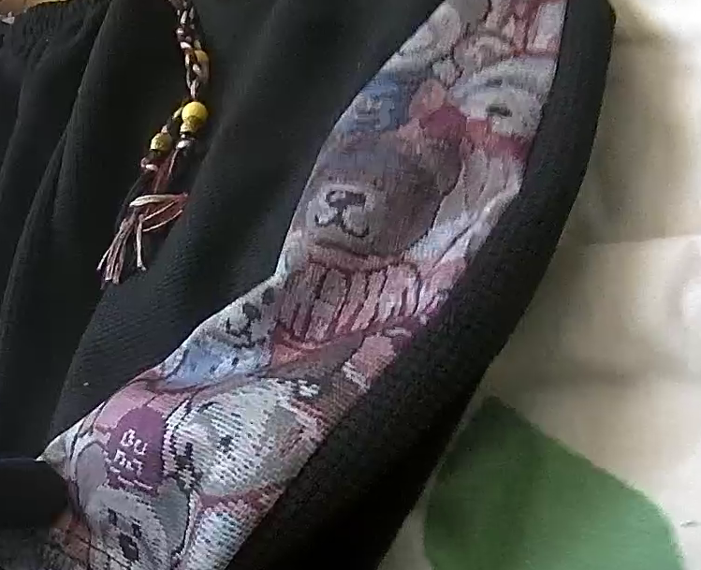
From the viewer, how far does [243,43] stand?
0.313 meters

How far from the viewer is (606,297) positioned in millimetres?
174

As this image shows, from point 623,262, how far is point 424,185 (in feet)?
0.188

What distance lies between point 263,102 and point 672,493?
198 millimetres

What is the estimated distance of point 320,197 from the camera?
0.615 feet

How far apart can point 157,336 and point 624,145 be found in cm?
16.0

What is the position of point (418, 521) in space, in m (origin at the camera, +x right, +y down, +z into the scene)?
(0.019, 0.061, 0.175)

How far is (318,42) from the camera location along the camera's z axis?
274 mm

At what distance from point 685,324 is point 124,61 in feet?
0.914

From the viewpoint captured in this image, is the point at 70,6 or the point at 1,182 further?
the point at 70,6

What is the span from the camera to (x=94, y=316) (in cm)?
24.1

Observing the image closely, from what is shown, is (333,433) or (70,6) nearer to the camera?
(333,433)

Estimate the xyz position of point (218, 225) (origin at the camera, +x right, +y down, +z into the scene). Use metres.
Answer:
(-0.045, -0.021, 0.238)

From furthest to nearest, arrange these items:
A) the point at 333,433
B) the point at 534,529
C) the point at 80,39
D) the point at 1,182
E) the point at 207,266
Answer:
1. the point at 80,39
2. the point at 1,182
3. the point at 207,266
4. the point at 534,529
5. the point at 333,433

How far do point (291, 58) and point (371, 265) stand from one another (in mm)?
129

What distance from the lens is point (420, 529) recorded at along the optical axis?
173mm

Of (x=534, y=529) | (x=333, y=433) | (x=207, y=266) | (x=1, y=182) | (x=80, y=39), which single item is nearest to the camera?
(x=333, y=433)

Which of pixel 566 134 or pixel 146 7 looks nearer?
pixel 566 134

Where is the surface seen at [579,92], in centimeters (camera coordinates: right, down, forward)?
(6.7, -5.7, 18.8)

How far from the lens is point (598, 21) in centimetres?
20.5

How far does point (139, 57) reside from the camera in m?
0.326

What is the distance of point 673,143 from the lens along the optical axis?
7.24 inches

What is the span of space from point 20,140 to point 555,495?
31.2 cm
